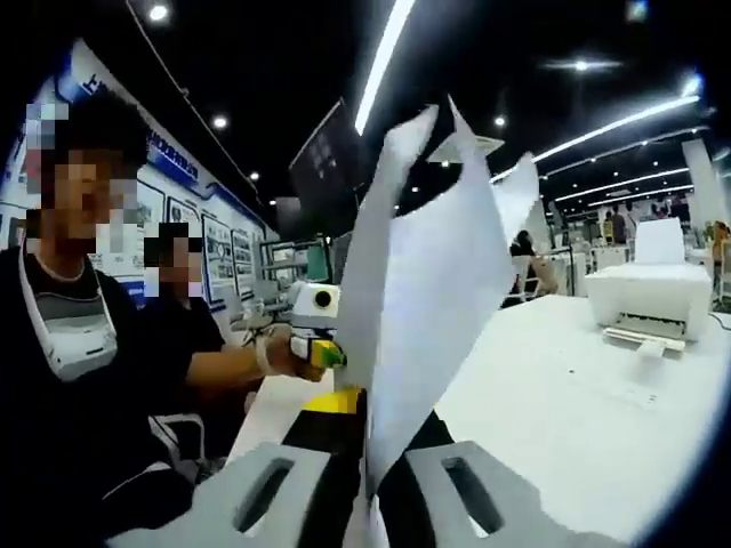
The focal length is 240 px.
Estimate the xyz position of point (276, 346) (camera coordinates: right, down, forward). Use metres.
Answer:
(-0.144, 0.112, 0.359)

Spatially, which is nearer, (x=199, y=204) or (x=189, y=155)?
(x=189, y=155)

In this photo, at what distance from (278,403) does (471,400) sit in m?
0.357

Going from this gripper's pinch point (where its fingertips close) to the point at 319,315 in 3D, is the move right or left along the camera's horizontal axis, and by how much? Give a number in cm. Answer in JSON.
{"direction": "left", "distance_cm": 7.4}

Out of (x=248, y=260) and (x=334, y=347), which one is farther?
(x=248, y=260)

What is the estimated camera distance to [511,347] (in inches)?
19.50

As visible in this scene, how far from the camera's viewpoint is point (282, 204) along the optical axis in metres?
1.723

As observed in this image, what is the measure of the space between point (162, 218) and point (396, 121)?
9.552ft

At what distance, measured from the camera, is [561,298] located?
0.792 m

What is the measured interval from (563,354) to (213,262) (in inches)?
126.55

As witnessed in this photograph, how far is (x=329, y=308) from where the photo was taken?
0.319 m

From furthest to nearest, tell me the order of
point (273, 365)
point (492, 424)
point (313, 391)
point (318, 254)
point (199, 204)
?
point (199, 204) > point (318, 254) > point (313, 391) > point (273, 365) > point (492, 424)

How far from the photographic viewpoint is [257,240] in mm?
4803

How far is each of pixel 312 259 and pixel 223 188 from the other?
2496 mm

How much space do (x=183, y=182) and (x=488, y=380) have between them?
2.852 metres

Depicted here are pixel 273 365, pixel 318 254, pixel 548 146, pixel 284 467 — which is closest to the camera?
pixel 284 467

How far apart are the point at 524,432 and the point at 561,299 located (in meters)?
0.837

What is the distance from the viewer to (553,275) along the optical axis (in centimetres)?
261.0

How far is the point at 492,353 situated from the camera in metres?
0.493

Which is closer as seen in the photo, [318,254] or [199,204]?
[318,254]

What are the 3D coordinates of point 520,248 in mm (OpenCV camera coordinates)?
(2030, -380, 2693)

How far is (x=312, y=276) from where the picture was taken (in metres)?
1.716

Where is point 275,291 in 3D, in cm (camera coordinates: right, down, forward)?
(-189.1, 30.6, 478.9)

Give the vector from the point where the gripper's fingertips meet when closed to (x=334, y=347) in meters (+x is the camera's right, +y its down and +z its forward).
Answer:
(-0.041, 0.009, 0.085)

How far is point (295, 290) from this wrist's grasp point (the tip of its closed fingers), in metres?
0.243

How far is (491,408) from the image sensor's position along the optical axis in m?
0.297

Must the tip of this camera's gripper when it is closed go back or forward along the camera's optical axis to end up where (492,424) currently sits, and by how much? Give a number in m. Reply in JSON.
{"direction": "forward", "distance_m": 0.131}
